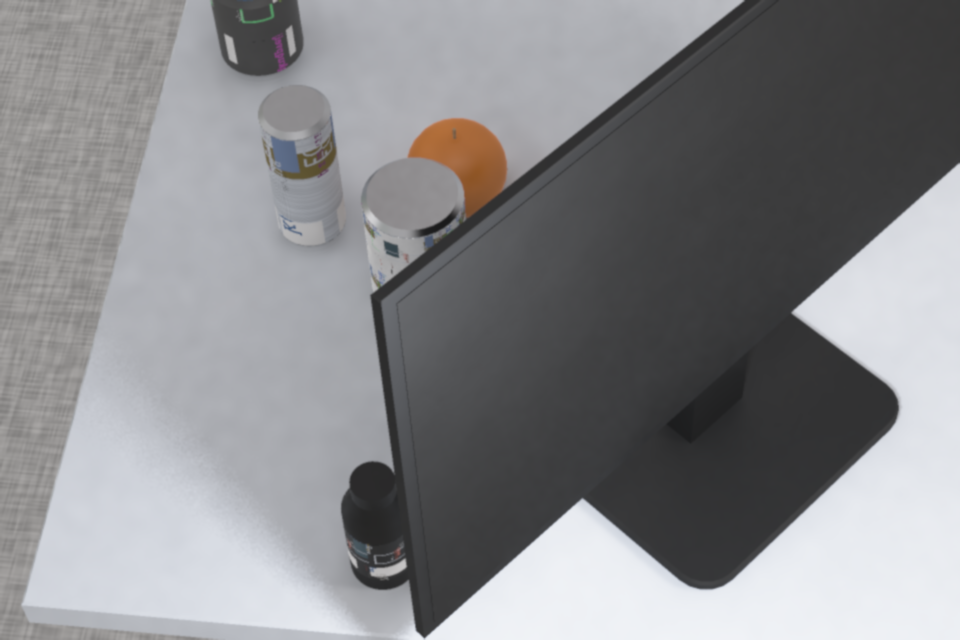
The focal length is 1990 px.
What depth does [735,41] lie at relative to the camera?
1.057m

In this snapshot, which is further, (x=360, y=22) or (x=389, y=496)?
(x=360, y=22)

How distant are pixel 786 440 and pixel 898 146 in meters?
0.226

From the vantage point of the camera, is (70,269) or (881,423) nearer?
(881,423)

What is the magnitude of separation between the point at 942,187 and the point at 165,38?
1580mm

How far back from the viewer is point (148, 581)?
1.377 m

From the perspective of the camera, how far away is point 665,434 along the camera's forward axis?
4.658 feet

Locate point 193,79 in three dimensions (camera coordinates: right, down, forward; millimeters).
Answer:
(-236, -198, 1645)

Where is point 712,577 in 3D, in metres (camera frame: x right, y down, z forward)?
(0.158, 0.175, 1.353)

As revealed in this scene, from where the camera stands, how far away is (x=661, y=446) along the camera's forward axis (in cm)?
141.4

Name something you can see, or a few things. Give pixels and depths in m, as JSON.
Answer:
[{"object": "can", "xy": [303, 164], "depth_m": 1.456}, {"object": "bottle", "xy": [374, 527], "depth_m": 1.303}]

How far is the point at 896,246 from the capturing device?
1521mm

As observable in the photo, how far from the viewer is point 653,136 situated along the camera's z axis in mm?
1053

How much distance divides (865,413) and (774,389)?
6.7cm

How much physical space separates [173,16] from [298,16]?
1.322 metres

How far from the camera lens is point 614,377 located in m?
1.212

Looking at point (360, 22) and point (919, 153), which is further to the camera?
point (360, 22)

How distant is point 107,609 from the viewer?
53.79 inches
